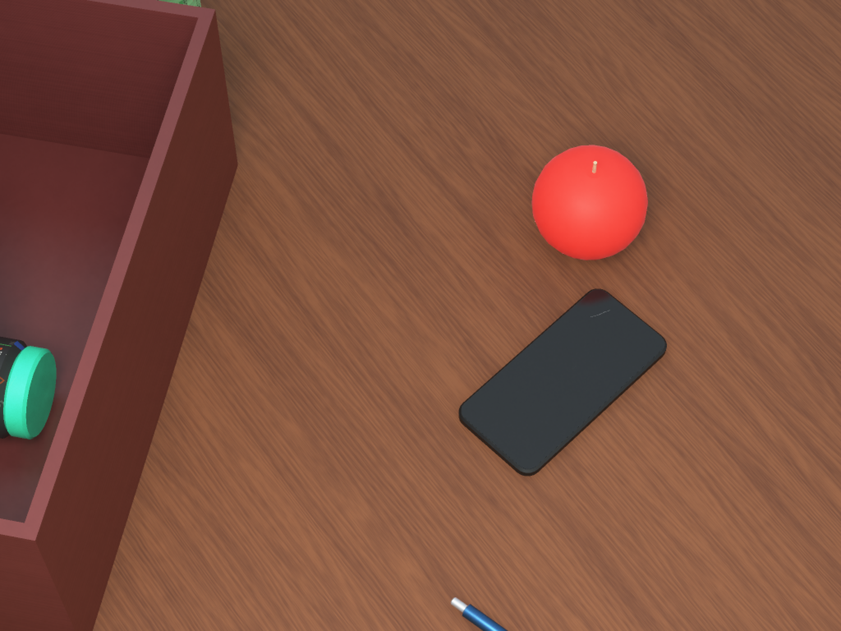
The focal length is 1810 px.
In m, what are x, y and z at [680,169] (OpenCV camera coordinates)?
(0.188, -0.106, 1.309)

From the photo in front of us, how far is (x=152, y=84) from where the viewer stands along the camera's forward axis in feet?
4.045

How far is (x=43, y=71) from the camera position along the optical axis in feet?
4.088

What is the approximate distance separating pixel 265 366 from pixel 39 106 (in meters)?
0.254

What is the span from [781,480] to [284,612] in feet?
1.094

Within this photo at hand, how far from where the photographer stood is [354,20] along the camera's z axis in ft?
4.534

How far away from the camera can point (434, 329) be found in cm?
123.9

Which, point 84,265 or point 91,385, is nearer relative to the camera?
point 91,385

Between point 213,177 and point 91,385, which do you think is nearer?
point 91,385

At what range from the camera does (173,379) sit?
1.219 meters

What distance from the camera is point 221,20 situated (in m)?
1.381

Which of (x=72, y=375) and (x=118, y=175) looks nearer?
(x=72, y=375)

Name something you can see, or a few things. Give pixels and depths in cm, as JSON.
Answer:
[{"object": "phone", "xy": [562, 381], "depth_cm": 120.8}, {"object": "jar", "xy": [25, 388], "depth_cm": 114.3}]

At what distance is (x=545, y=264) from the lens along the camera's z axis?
126.6 centimetres

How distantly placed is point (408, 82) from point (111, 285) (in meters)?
0.375

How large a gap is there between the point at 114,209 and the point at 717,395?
1.453 ft

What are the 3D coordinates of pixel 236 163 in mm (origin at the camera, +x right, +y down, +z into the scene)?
(-133, -109, 1304)

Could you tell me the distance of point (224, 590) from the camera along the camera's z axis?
3.738 feet
